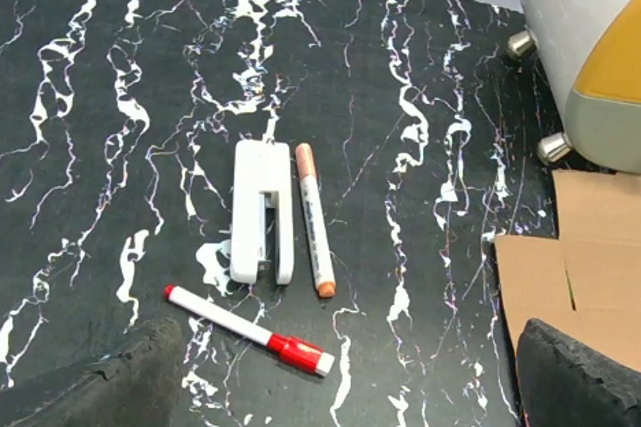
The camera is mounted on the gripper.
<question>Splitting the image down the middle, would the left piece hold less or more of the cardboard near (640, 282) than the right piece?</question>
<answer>less</answer>
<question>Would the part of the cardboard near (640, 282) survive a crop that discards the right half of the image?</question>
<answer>no</answer>
